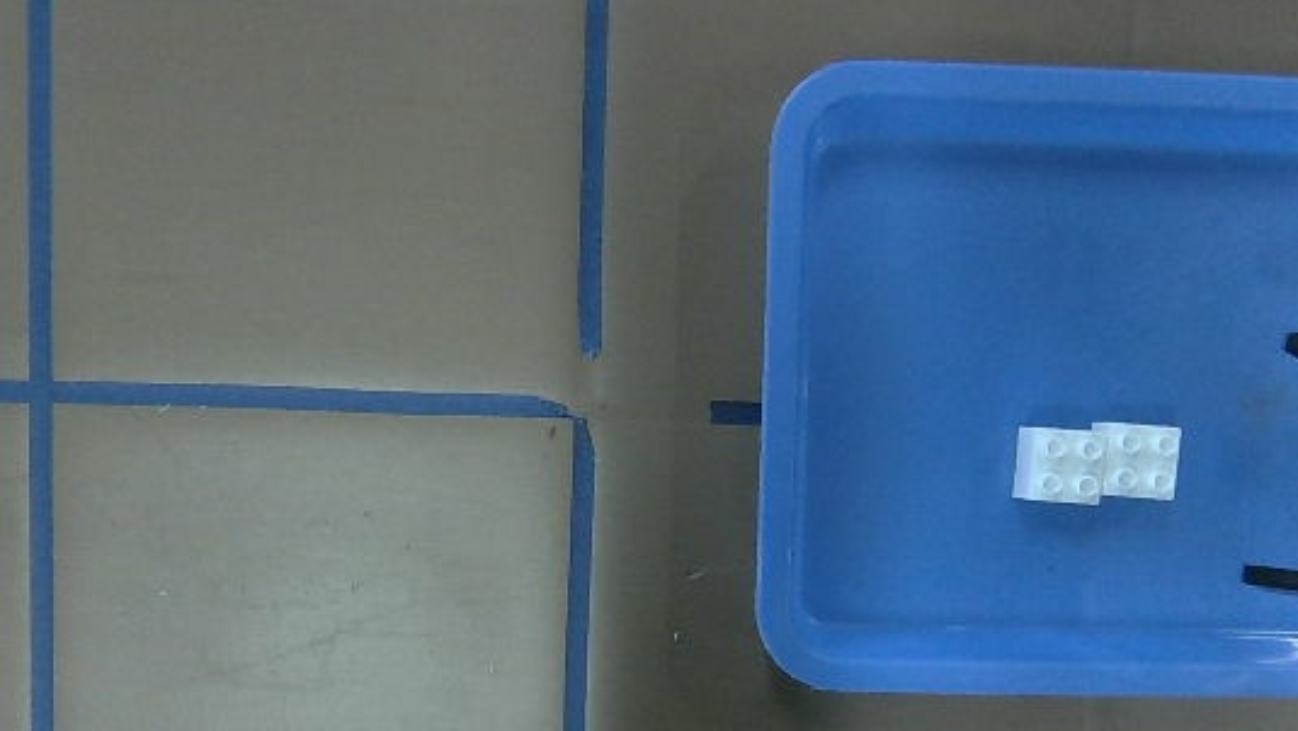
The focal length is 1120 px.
A gripper closing on the white block at pixel (1056,462) needs an opening of about 3.6 cm.
The range from the camera to the white block at pixel (1056,462) is 49.3 cm.
